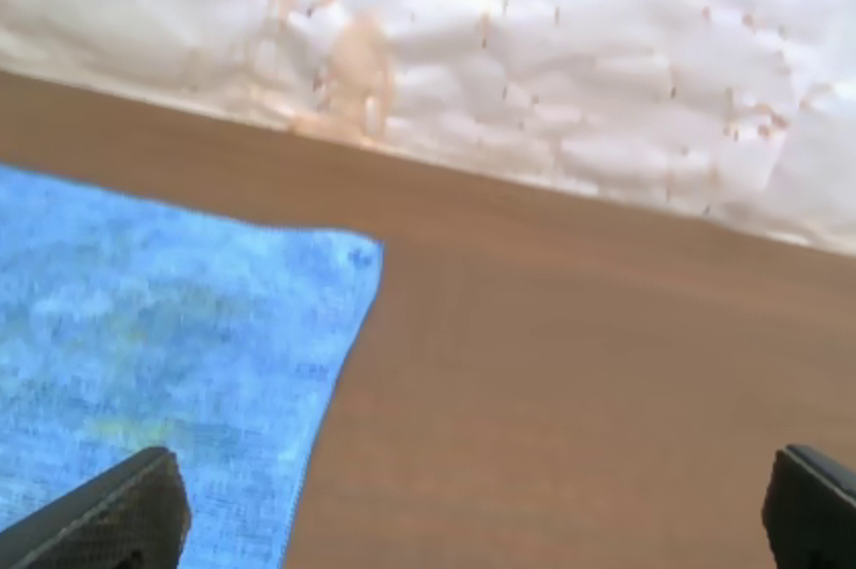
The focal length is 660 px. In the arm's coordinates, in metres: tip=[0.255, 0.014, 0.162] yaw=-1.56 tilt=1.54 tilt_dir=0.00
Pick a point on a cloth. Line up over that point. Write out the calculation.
Cloth: pixel (47, 389)
Spot straight below the gripper: below the image
Gap right in the image ≈ -0.170 m
Gap up in the image ≈ 0.155 m
Image right, in the arm's axes = (cos(yaw), sin(yaw)) = (cos(-1.56), sin(-1.56)) = (0.011, -1.000)
Image up, in the arm's axes = (-sin(yaw), cos(yaw)) = (1.000, 0.011)
Move = gap right * image right + gap up * image up = -0.170 * (0.011, -1.000) + 0.155 * (1.000, 0.011) = (0.153, 0.172) m
Goal = tip + move = (0.255, 0.014) + (0.153, 0.172) = (0.408, 0.186) m
Distance to move = sqrt(0.153^2 + 0.172^2) = 0.230 m
Already lined up (within 0.02 m)? 0.230 >= 0.02, so no
